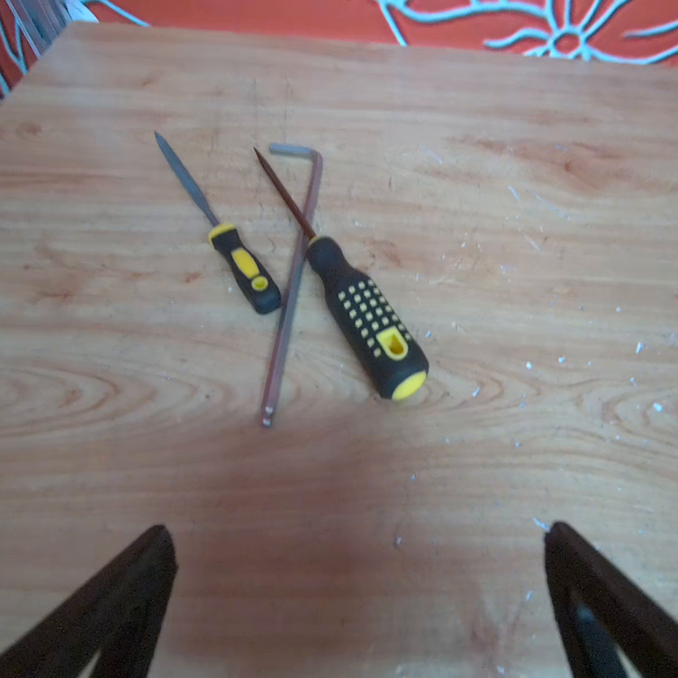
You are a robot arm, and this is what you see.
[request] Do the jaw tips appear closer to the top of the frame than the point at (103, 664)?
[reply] Yes.
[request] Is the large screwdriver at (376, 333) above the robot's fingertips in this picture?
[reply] Yes.
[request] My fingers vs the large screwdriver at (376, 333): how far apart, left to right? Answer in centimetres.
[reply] 1 centimetre to the right.
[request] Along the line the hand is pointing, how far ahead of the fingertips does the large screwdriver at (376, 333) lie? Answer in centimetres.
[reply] 9 centimetres.
